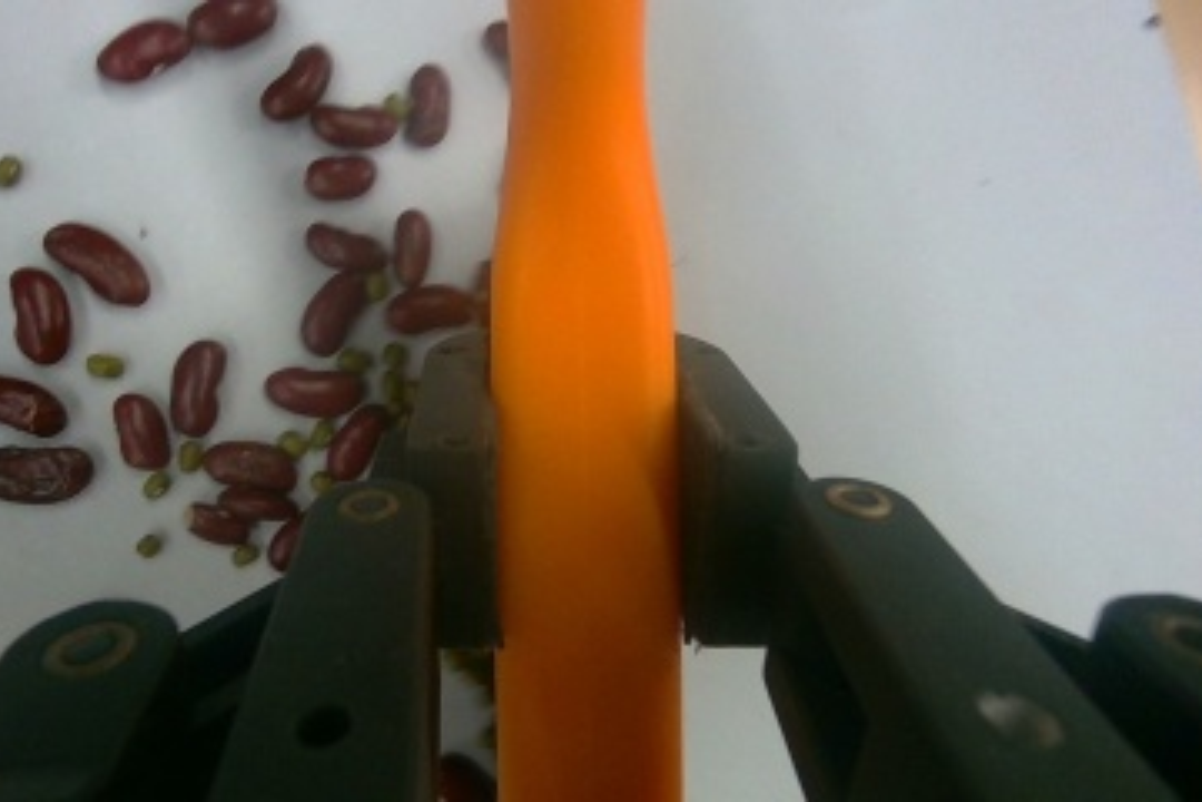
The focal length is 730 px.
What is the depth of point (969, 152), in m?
0.195
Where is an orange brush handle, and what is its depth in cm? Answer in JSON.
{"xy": [582, 315], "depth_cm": 7.2}
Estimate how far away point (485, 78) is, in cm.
14.9
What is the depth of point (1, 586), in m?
0.119
